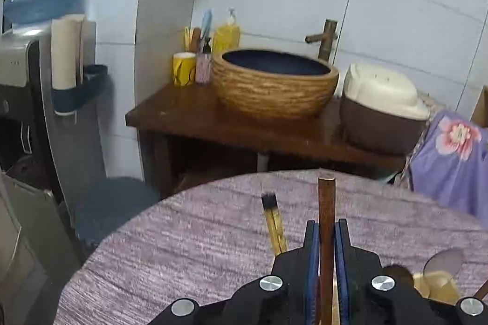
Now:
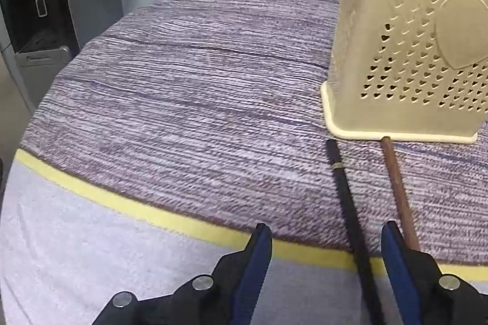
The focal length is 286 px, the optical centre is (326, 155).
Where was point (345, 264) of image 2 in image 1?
out of view
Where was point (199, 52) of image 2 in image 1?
hidden
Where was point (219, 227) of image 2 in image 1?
out of view
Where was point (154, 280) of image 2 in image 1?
out of view
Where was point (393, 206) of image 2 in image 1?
out of view
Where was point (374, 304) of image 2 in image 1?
out of view
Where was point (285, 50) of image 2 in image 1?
hidden
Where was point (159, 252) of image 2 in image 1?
out of view
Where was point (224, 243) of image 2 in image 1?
out of view
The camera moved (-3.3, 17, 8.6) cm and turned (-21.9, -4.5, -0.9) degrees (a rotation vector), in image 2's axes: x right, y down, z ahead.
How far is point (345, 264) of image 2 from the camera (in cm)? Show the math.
Match in image 1: out of view, so can't triangulate
Estimated depth ≈ 14.4 cm
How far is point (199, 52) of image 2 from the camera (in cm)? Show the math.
Match in image 1: hidden, so can't triangulate
Estimated depth ≈ 23.6 cm
